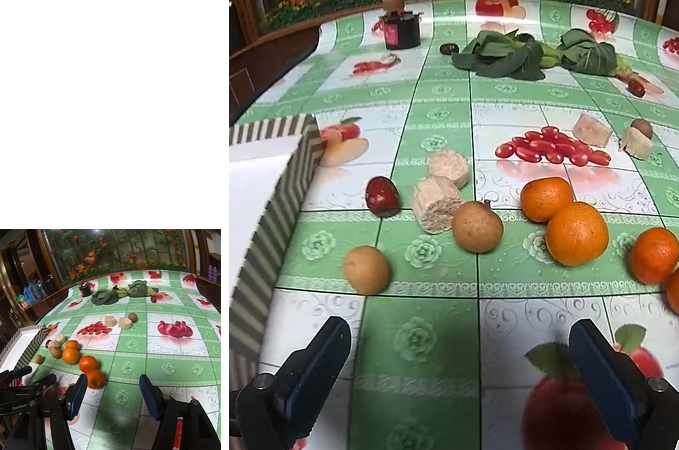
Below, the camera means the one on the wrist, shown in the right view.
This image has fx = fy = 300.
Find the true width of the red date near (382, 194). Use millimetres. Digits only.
21
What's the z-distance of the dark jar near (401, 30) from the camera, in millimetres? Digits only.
357
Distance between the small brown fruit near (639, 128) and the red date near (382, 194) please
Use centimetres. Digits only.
23.0
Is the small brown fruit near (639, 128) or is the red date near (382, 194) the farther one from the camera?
small brown fruit
